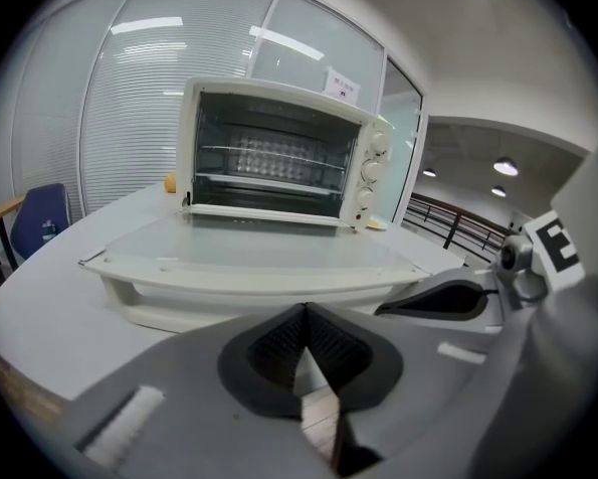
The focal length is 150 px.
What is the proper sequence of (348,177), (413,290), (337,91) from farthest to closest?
(337,91) → (348,177) → (413,290)

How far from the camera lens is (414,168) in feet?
4.959

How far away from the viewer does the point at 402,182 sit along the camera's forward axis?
5.336 feet

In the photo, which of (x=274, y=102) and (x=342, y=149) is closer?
(x=274, y=102)

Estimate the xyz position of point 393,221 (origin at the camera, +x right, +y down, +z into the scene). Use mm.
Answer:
(1237, -219, 1793)

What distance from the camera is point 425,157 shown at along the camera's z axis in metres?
3.625

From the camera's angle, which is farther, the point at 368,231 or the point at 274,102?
the point at 368,231

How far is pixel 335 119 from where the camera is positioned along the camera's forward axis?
0.249m

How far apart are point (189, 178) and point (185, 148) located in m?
0.055

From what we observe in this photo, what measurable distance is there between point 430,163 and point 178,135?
254.86 inches

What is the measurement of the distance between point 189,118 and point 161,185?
23.10 inches

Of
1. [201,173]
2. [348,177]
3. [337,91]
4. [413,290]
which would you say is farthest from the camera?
[337,91]

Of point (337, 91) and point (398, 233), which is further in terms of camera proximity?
point (337, 91)

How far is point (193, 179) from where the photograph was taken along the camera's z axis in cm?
23.6

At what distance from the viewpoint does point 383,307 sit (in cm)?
12.1

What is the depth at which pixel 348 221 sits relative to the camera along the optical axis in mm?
332

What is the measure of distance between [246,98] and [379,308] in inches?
14.17

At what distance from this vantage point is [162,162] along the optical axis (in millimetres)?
622

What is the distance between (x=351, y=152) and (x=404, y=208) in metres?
1.939

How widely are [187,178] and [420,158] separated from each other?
2.359 metres

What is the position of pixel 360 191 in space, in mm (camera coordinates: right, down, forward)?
(133, -102, 305)

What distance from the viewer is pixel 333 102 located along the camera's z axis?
0.688 ft

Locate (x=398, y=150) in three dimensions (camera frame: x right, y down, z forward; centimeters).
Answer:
(128.9, -112.8, 156.1)
